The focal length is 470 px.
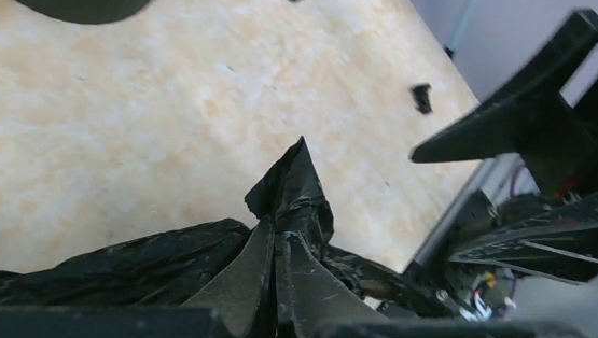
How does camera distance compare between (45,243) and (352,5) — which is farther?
(352,5)

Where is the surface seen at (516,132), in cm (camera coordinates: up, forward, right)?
(2.2, 29.5, 13.5)

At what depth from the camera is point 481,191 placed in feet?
2.217

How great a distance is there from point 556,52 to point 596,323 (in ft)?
2.117

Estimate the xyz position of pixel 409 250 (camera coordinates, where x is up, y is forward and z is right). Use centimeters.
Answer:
(-9.8, 56.8, 13.3)

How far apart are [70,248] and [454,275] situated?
0.430 metres

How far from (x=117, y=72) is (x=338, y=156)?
0.259 m

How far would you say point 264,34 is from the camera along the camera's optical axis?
0.545m

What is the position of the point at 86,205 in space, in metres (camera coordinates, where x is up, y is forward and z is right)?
(-0.030, 0.375, -0.175)

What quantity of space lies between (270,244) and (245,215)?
0.341 metres

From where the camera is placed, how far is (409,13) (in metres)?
0.729

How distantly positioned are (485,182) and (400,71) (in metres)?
0.206

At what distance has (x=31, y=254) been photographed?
0.341m

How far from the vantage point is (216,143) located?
46.3cm

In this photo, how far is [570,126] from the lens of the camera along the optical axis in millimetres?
272

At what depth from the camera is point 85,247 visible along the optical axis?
0.365 meters

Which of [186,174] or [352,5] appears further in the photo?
[352,5]

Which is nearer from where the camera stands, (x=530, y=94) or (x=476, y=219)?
(x=530, y=94)

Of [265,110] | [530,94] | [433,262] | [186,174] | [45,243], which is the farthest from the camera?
[433,262]

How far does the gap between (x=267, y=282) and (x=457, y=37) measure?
28.28 inches

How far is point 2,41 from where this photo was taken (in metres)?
0.376

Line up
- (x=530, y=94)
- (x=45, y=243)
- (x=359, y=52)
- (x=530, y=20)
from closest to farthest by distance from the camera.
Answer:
(x=530, y=94), (x=45, y=243), (x=359, y=52), (x=530, y=20)

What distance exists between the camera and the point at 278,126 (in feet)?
1.685
